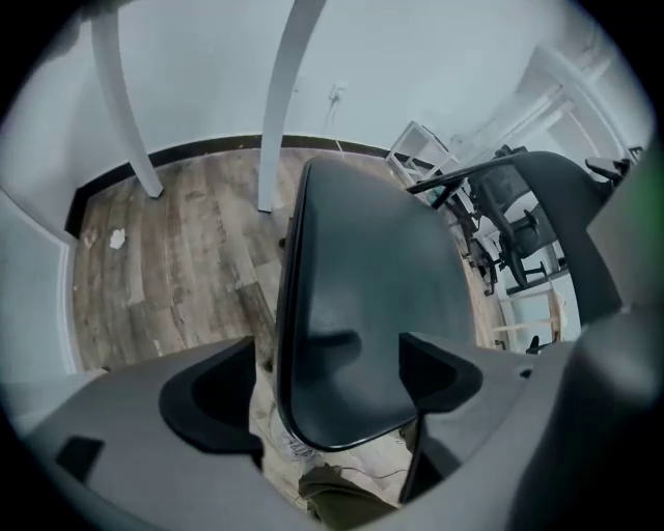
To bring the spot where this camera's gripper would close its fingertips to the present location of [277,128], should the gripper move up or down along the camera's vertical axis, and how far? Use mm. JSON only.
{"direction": "up", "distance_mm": 397}

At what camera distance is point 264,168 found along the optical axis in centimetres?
41.2

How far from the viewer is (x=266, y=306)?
489 millimetres

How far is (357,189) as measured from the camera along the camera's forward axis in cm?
20.2

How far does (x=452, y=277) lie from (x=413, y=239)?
111 mm

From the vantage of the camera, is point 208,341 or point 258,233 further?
point 258,233

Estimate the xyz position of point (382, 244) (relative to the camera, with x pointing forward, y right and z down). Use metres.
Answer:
(0.180, 0.062, -0.024)

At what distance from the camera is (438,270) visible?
217 mm

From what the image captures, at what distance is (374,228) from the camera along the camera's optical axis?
184 mm

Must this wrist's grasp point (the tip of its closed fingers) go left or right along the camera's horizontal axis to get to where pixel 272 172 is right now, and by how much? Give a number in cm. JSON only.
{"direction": "left", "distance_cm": 19.4}

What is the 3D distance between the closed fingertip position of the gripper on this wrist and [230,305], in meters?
0.475

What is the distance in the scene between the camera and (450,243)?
10.94 inches

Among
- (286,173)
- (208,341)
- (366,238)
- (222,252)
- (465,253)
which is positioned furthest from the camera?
(465,253)

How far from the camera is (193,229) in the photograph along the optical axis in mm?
460

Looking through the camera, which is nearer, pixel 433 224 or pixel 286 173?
pixel 433 224

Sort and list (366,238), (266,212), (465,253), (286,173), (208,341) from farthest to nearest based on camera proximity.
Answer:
(465,253)
(286,173)
(266,212)
(208,341)
(366,238)

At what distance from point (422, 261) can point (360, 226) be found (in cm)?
11.0

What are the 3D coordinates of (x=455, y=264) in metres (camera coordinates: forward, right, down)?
(0.256, 0.244, 0.001)

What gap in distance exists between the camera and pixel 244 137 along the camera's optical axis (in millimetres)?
595

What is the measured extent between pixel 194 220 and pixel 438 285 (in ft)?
2.463

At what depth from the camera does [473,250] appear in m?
1.401

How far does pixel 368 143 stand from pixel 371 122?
0.185m

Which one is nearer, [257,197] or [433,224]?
[433,224]

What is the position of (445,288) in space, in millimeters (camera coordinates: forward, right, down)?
(210, 180, 38)

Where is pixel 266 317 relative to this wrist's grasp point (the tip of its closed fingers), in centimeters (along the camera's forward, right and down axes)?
(36.8, -21.8, 12.3)

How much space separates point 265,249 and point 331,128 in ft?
2.764

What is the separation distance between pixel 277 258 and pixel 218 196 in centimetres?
37.5
